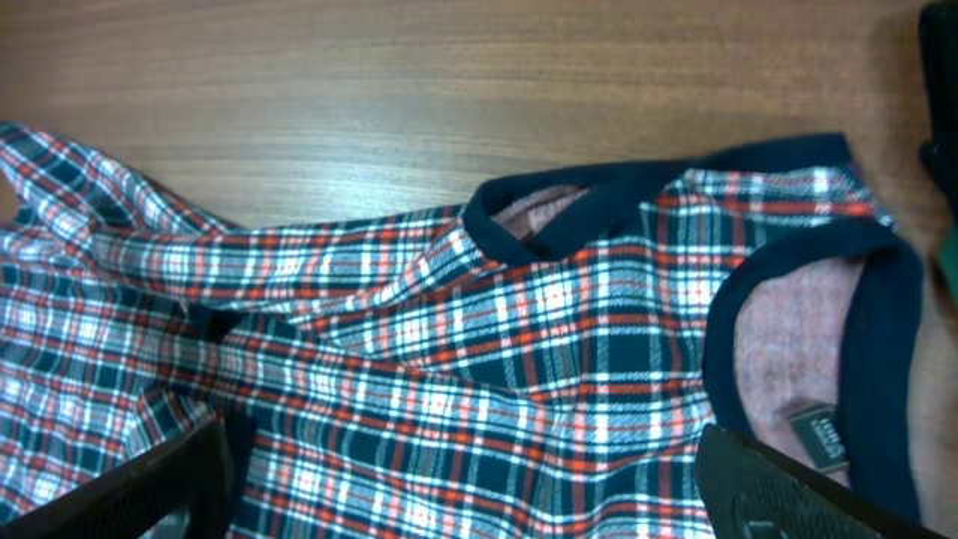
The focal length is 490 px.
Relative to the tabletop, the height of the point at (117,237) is 4 centimeters.
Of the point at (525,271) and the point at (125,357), the point at (525,271) is higher.
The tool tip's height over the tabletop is 20 centimeters.
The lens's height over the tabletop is 29 centimeters.
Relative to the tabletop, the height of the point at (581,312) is 3 centimeters.
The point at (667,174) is 2 centimeters above the tabletop.
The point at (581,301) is 3 centimeters above the tabletop.
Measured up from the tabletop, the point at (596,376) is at 3 centimeters.
